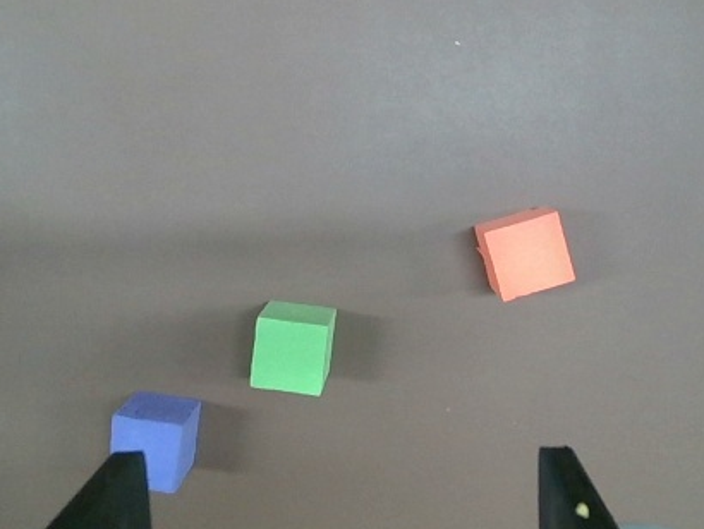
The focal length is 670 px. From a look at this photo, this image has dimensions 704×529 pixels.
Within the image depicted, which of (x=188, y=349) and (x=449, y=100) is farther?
(x=188, y=349)

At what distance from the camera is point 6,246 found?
60.8 cm

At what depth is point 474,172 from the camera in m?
0.573

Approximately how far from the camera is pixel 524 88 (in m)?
0.557

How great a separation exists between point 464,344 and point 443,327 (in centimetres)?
2.5

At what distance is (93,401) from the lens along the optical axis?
630 mm

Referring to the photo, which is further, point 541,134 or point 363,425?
point 363,425

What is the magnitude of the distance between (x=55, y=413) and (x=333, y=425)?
0.256 metres

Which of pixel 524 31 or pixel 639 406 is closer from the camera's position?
pixel 524 31

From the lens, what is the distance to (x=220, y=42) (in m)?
0.564

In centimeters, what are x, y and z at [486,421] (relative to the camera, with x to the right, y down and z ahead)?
(12.4, 14.3, 61.4)

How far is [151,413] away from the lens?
0.584m

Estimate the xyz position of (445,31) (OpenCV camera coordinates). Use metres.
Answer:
(0.080, -0.199, 0.552)

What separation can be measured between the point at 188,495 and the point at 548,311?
0.374m

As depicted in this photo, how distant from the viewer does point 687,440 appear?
607mm

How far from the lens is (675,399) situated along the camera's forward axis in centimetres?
60.1

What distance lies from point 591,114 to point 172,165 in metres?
0.368

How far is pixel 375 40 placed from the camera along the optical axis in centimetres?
55.7

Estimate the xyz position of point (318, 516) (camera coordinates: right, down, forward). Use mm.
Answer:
(-30, 234, 640)

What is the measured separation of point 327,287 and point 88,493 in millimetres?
468

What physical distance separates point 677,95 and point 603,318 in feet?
0.677
